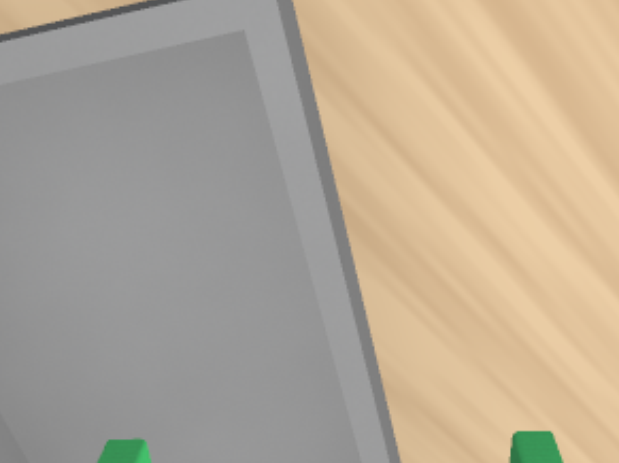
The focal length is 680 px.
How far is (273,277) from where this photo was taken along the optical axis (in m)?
0.152

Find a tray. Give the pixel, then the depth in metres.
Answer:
(124, 317), 0.158 metres

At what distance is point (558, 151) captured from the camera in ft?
0.464

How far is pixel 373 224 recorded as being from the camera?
150 mm

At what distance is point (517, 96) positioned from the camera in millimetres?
137

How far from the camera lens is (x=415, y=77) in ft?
0.449

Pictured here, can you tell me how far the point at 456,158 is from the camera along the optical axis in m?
0.143
